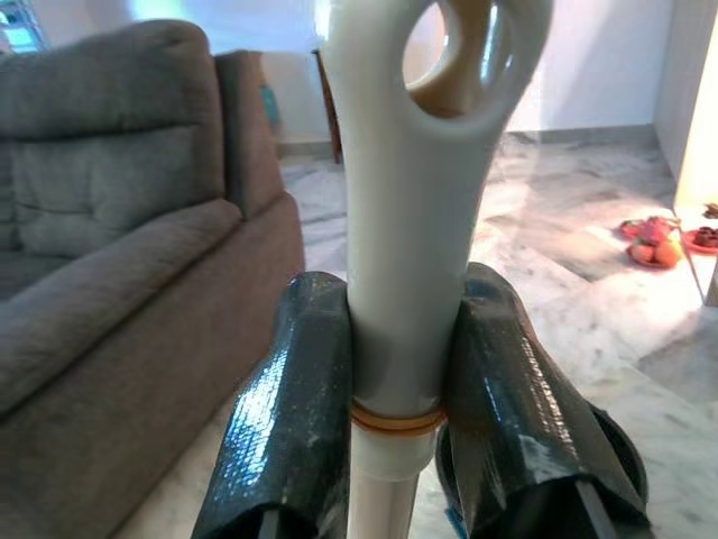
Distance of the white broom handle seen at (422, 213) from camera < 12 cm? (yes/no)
yes

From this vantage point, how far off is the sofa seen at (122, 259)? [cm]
87.1 cm

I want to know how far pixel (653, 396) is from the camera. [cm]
104.3 cm

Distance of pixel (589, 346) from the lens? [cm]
121.7 cm

